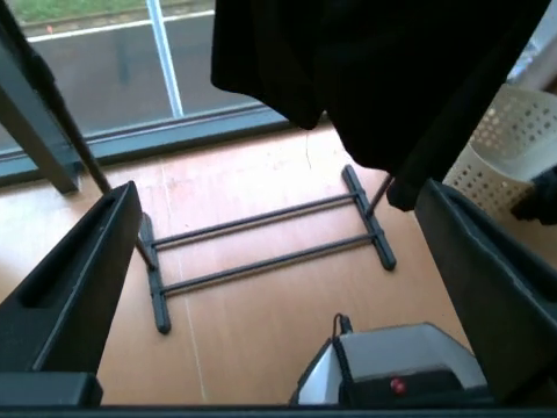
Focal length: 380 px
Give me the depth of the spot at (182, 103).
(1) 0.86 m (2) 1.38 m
(2)
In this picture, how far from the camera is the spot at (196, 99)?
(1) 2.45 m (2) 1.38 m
(2)
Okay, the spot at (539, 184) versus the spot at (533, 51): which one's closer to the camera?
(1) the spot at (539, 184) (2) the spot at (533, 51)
(1)
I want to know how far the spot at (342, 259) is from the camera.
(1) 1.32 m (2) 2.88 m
(1)
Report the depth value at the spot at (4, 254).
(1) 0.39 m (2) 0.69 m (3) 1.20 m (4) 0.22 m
(3)
